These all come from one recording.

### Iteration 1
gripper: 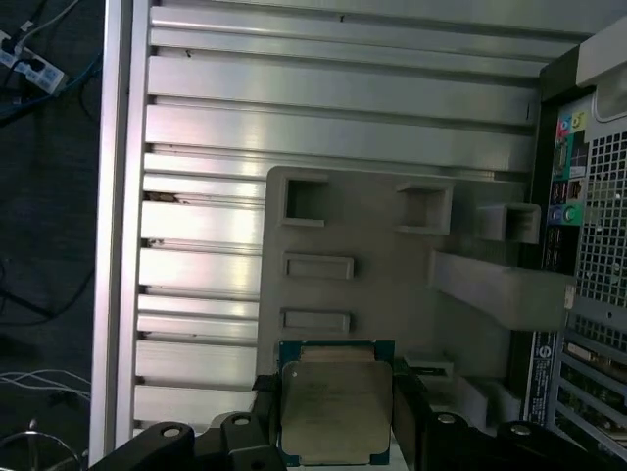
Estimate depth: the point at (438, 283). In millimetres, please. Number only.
311
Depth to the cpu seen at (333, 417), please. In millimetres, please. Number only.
143
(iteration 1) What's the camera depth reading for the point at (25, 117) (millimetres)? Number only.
1101

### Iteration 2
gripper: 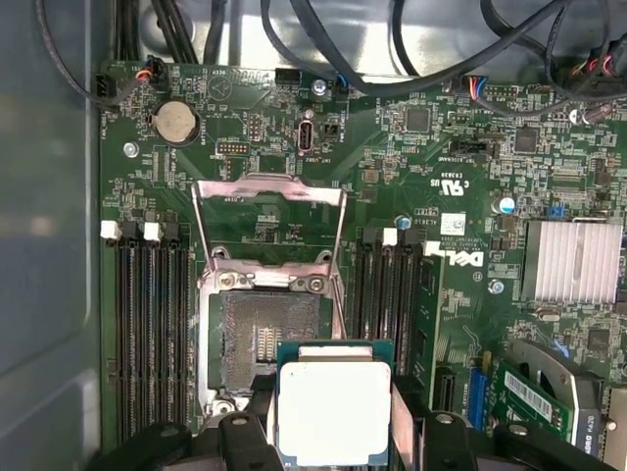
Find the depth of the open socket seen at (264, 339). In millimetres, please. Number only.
207

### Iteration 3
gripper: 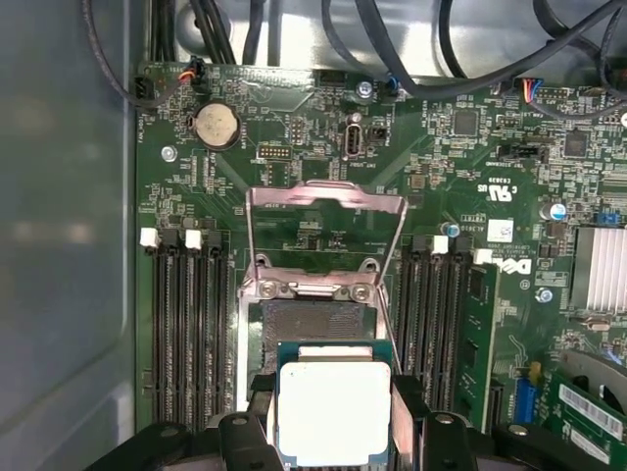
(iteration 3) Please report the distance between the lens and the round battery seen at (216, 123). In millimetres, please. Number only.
186
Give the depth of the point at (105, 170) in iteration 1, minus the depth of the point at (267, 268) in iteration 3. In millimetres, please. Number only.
135

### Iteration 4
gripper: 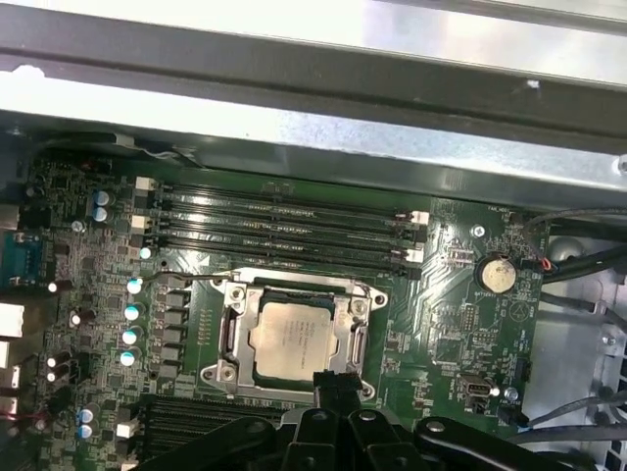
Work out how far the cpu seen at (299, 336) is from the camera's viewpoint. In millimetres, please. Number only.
222
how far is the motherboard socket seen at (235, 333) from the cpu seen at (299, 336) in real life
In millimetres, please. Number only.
36
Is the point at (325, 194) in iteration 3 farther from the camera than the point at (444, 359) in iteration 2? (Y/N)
N
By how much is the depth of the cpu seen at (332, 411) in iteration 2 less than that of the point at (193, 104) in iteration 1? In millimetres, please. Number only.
177
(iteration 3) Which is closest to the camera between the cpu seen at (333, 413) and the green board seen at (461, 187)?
cpu
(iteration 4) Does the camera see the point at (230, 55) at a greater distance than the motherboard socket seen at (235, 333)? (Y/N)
N
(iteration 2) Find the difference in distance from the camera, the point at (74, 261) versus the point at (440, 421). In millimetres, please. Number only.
79
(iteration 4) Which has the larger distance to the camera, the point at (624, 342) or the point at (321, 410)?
point at (624, 342)
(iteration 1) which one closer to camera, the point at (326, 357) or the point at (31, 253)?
point at (326, 357)
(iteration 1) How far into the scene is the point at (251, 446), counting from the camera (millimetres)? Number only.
94
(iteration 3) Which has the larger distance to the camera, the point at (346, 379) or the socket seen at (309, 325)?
socket seen at (309, 325)
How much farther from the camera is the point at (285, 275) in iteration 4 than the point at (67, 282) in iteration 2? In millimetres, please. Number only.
45
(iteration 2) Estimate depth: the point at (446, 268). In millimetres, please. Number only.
210
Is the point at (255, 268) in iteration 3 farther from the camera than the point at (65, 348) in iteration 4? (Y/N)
N
